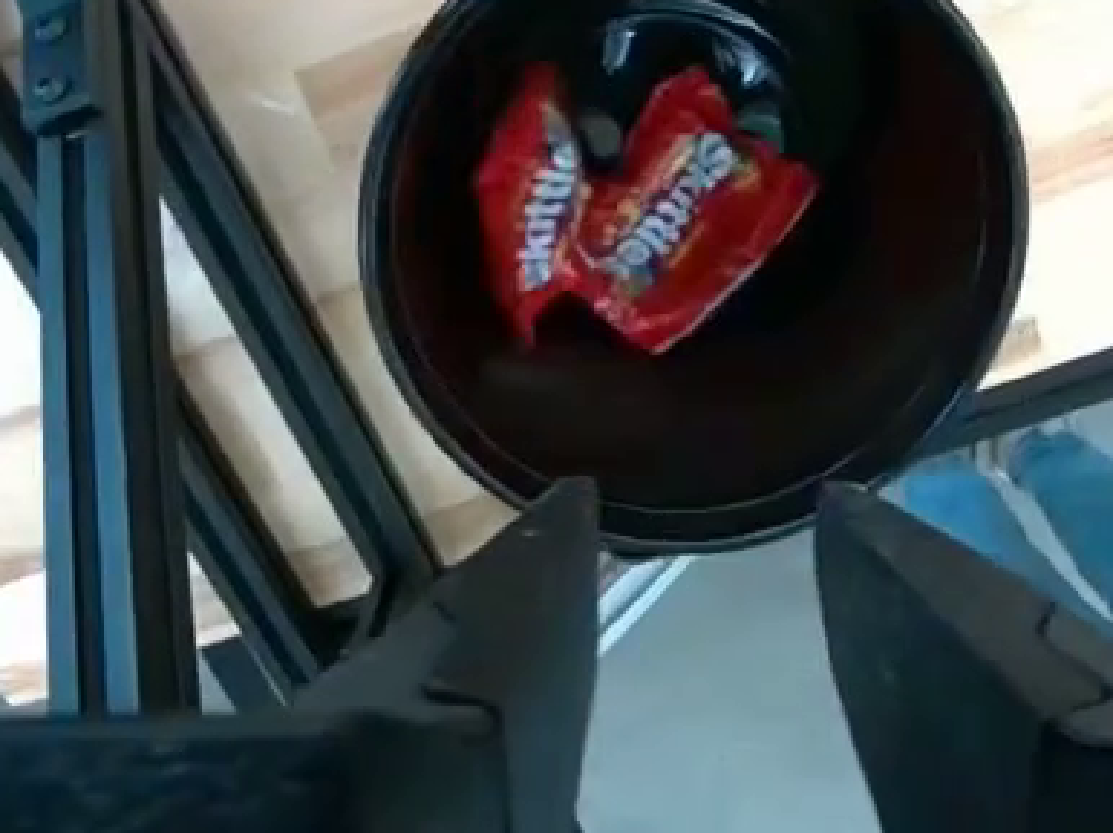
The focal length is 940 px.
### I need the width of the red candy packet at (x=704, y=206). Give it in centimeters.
The span of the red candy packet at (x=704, y=206) from edge to edge is 5.0 centimeters.

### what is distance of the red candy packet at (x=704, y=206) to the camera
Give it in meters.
The depth of the red candy packet at (x=704, y=206) is 0.285 meters.

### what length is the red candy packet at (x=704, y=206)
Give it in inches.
The longest side of the red candy packet at (x=704, y=206) is approximately 2.7 inches.

